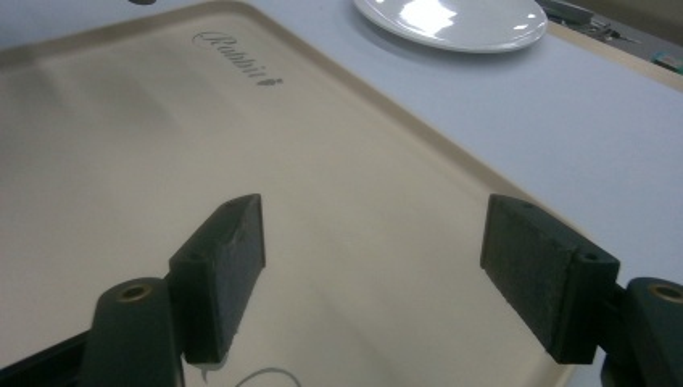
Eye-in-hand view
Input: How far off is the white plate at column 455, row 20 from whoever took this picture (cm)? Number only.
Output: 36.2
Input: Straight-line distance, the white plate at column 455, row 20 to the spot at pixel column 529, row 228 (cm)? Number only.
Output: 34.5
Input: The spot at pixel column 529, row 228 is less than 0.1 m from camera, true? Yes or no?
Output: Yes.
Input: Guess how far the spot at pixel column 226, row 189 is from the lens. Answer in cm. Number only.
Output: 20.1
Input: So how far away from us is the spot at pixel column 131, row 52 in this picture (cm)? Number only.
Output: 27.6
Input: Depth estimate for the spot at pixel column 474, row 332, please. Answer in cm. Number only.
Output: 16.2
